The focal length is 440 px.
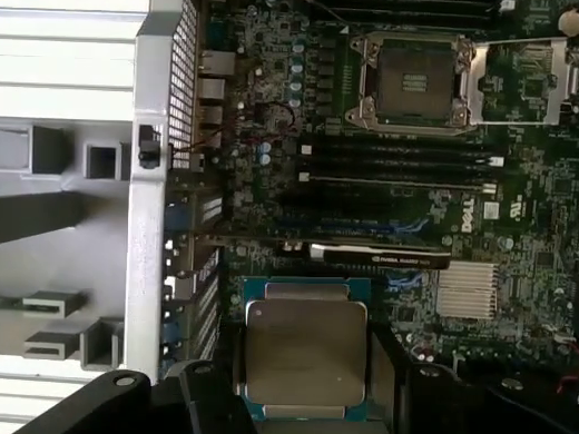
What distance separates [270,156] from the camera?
0.344m

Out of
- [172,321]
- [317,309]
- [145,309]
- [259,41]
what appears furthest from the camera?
[259,41]

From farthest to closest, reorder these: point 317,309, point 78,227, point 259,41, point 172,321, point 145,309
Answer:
point 78,227
point 259,41
point 172,321
point 145,309
point 317,309

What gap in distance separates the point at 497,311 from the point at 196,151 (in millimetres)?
267

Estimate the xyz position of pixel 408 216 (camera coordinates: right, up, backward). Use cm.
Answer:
(9.4, 0.1, -35.2)

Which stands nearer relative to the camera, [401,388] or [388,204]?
[401,388]

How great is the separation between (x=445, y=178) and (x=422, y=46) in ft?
0.341

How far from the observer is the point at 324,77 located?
338mm

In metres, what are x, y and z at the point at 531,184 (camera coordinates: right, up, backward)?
(0.191, 0.026, -0.352)

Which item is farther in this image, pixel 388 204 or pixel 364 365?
pixel 388 204

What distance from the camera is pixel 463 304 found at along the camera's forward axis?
1.160 feet

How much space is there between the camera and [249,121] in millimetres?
342

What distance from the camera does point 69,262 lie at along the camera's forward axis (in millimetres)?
371

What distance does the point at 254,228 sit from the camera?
13.87 inches

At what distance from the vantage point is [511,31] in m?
0.339

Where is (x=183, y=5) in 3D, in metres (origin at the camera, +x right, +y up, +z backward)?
(-0.051, 0.102, -0.205)

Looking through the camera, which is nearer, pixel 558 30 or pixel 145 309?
pixel 145 309

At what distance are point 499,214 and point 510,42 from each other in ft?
0.422

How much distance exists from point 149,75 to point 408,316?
0.271 metres

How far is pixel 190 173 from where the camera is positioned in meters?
0.308

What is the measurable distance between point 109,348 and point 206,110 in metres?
0.210

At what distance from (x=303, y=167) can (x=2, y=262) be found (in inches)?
10.74

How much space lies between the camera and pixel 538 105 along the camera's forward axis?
345 millimetres
